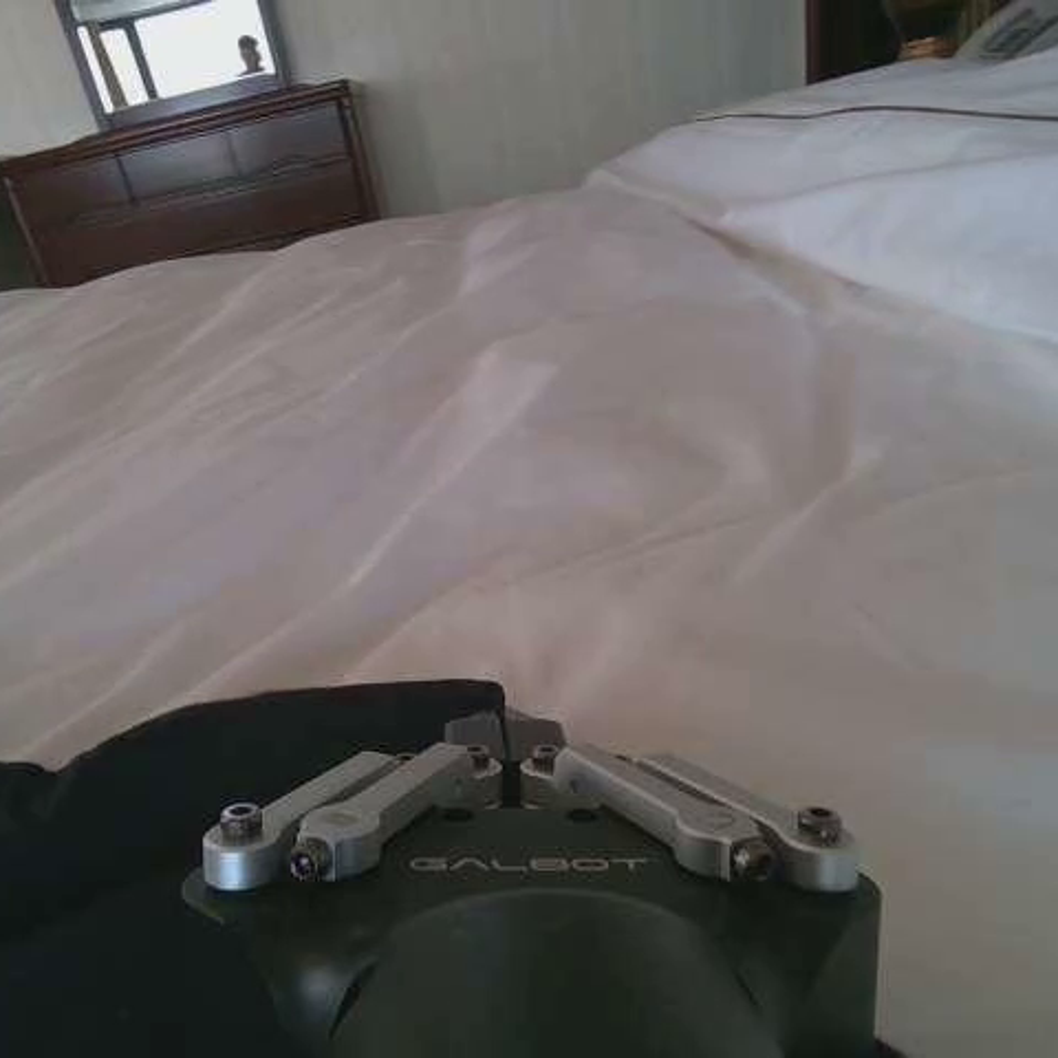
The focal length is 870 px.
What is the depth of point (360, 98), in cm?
301.6
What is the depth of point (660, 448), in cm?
39.4
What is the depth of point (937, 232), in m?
0.497
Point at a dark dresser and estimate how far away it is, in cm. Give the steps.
Pixel: (270, 170)
Edge pixels: (22, 229), (363, 149)
Apparent span = sqrt((363 - 22)**2 + (229 - 149)**2) = 350 px
Real span ~ 112.8 cm
Depth = focal length * real span / apparent span = 870 * 112.8 / 350 = 280.4 cm
